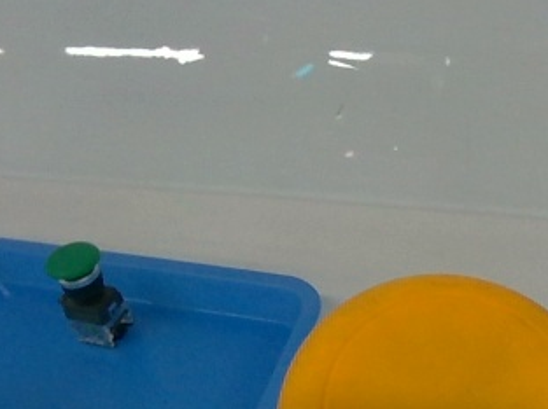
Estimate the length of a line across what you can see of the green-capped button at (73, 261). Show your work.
True span: about 3.6 cm
Edges: (48, 261), (98, 261)
Span in the image = 98 - 48 = 50 px
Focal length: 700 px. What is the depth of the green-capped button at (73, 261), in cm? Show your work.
Distance from the camera = focal length * true span / span in the image = 700 * 3.6 / 50 = 50.4 cm
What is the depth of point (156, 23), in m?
0.638
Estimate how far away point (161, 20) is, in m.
0.636
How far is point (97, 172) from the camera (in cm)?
70.9
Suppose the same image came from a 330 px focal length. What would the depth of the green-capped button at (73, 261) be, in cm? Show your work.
Distance from the camera = focal length * true span / span in the image = 330 * 3.6 / 50 = 23.8 cm
